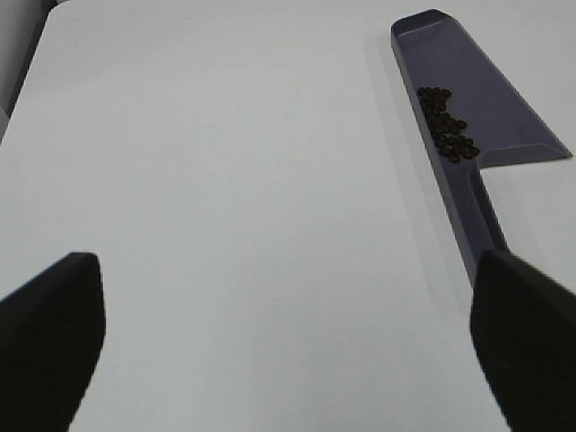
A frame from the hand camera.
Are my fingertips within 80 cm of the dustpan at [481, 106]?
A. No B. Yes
B. Yes
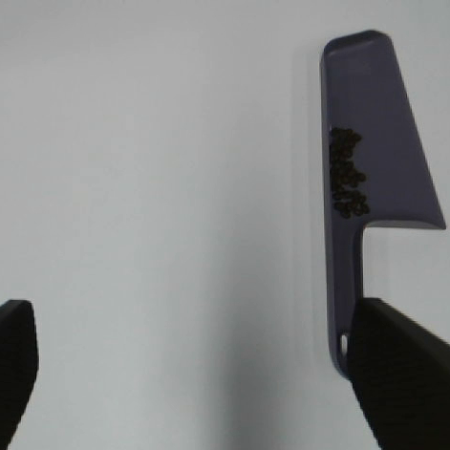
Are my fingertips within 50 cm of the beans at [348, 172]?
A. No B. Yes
B. Yes
